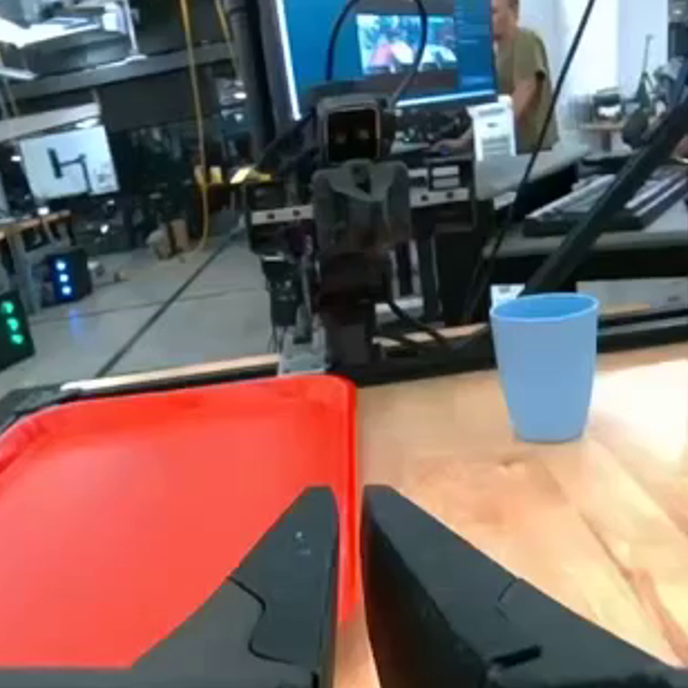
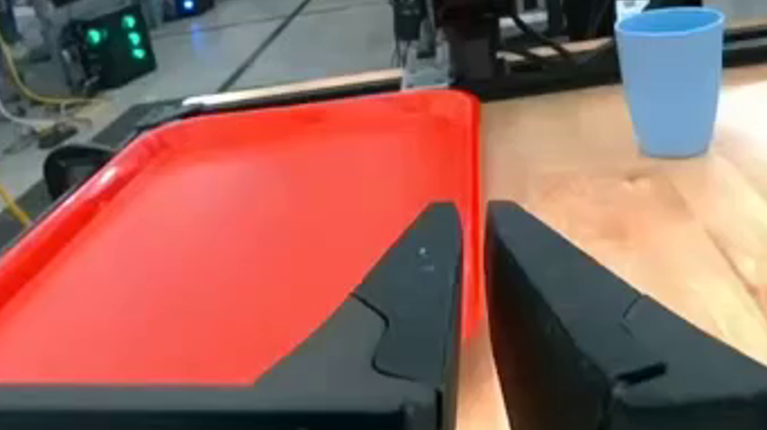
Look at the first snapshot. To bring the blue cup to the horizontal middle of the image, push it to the left.
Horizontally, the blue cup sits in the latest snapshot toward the right.
